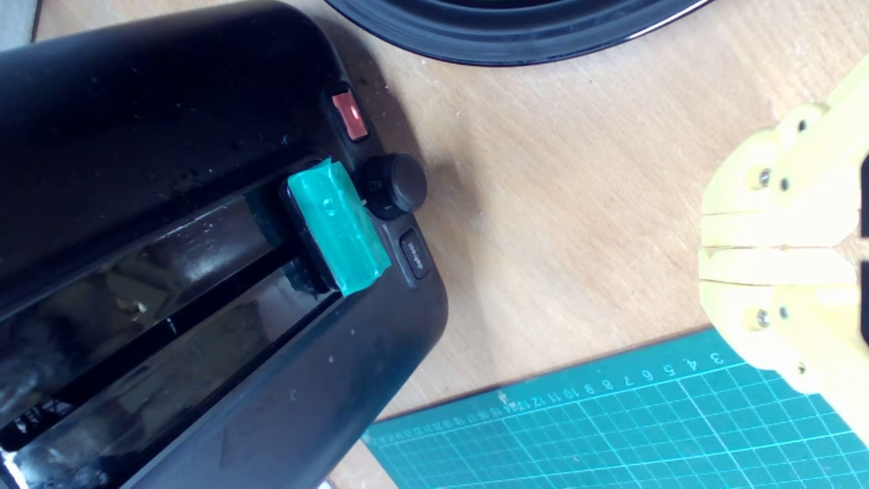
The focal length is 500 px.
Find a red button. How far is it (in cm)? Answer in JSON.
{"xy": [345, 102], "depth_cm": 27.9}
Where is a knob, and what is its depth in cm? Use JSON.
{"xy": [394, 185], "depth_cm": 27.4}
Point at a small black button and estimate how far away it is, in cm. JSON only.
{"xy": [411, 243], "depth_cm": 30.8}
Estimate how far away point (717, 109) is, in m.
0.235
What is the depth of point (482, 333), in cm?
38.1
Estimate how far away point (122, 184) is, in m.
0.186
